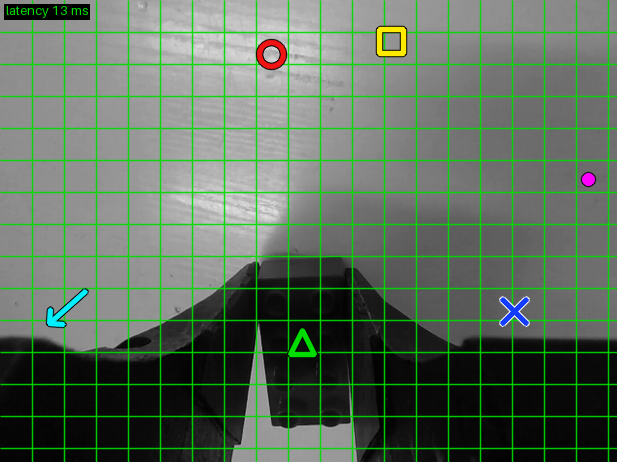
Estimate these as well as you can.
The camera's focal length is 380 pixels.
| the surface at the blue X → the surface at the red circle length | 13 centimeters |
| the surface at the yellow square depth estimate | 12 centimeters |
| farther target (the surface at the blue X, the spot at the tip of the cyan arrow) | the spot at the tip of the cyan arrow |
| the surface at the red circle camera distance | 12 centimeters |
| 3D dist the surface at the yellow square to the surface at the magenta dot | 8 centimeters |
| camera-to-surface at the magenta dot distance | 12 centimeters |
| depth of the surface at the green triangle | 14 centimeters |
